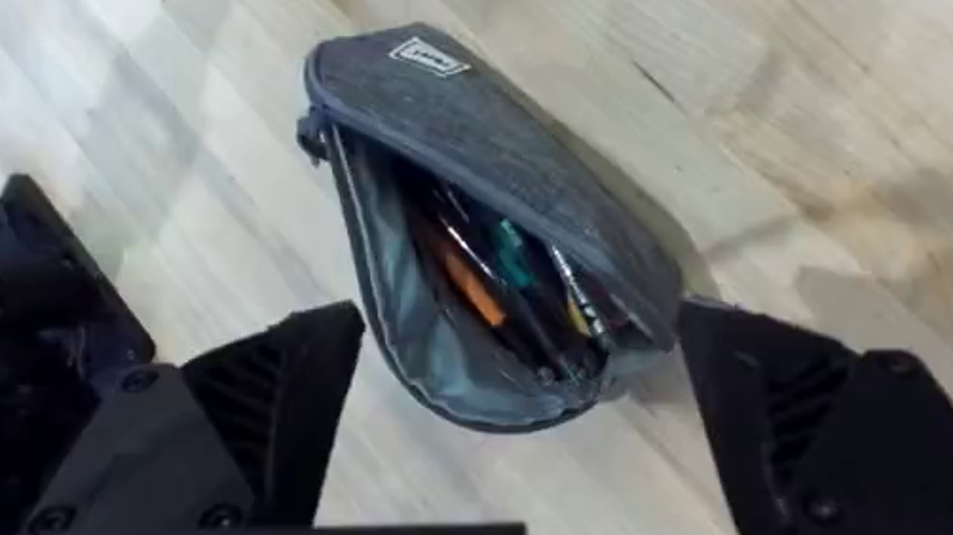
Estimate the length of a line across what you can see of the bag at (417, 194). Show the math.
Real size ≈ 20.3 cm
Endpoints: (306, 78), (607, 392)
Size in the image = √((607 - 306)² + (392 - 78)²) = 435 px
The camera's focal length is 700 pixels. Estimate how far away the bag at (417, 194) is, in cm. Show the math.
Depth = focal length × real size / size in the image = 700 × 20.3 / 435 = 32.7 cm
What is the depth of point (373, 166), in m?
0.334
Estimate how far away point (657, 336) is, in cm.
28.6
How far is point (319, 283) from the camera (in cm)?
44.7
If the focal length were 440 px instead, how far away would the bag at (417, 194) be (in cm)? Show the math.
Depth = focal length × real size / size in the image = 440 × 20.3 / 435 = 20.5 cm
